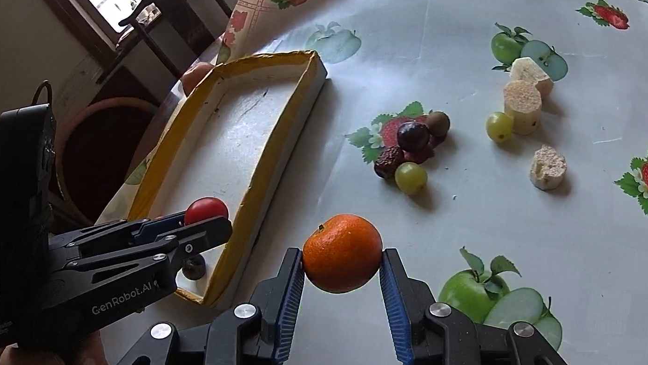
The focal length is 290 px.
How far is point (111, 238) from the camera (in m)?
0.152
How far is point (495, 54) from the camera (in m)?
0.256
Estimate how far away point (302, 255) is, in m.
0.119
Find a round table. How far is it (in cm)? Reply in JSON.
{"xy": [495, 234], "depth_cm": 18.0}
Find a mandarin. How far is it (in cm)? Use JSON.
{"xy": [342, 252], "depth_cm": 11.0}
